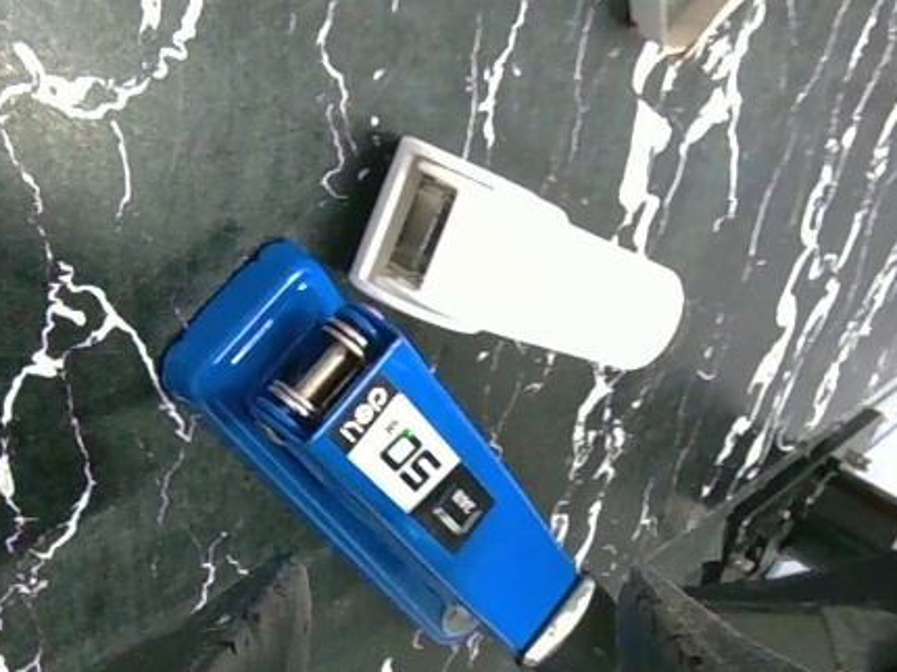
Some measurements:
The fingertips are 5.1 cm off the tabletop.
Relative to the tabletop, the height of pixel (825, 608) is 8.8 cm.
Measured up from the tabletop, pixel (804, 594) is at 8.2 cm.
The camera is 11.7 cm above the tabletop.
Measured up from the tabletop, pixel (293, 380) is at 1.8 cm.
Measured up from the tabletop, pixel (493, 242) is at 2.6 cm.
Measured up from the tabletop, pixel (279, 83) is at 0.0 cm.
